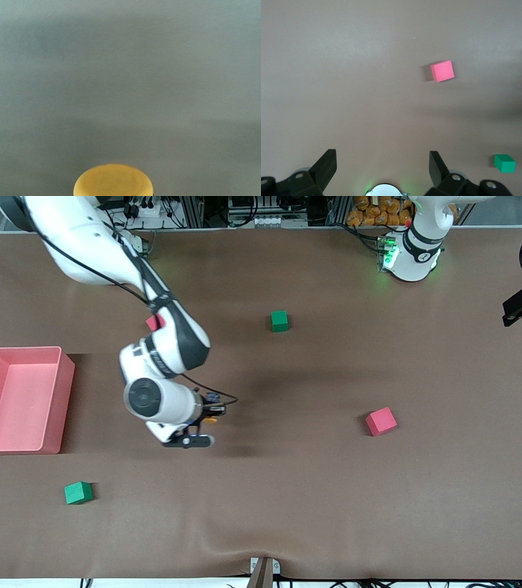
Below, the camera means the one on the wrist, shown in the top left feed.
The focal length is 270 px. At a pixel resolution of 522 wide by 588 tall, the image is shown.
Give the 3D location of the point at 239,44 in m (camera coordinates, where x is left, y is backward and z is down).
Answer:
(-0.084, -0.210, -0.041)

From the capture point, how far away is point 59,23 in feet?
0.758

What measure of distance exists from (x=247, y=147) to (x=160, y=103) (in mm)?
84

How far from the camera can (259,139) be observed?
0.751 ft

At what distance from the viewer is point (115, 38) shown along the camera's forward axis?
226 millimetres

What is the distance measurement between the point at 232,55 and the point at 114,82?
0.323 feet

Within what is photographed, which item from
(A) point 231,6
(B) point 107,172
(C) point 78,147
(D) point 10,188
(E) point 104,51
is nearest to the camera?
(B) point 107,172

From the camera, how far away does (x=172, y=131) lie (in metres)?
0.241

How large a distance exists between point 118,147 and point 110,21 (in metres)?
0.113

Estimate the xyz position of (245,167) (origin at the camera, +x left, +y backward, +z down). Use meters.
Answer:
(-0.102, -0.239, 0.062)

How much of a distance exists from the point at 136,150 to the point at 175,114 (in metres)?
0.050

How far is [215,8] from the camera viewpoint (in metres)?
0.206

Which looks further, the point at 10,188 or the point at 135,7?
the point at 10,188

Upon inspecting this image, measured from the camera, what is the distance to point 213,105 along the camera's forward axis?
228mm

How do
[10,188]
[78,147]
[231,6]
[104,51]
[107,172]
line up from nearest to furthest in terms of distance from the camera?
1. [107,172]
2. [231,6]
3. [104,51]
4. [78,147]
5. [10,188]

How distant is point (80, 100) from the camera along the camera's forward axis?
24.8 cm

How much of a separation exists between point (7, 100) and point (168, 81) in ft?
0.502

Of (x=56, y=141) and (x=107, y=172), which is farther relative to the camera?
(x=56, y=141)

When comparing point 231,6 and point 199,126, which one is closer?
point 231,6

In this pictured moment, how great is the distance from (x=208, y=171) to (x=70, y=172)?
5.25 inches

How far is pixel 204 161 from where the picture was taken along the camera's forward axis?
24.4cm

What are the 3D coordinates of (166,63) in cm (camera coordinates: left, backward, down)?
(-2.9, -22.5, -2.8)

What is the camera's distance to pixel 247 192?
0.804 feet
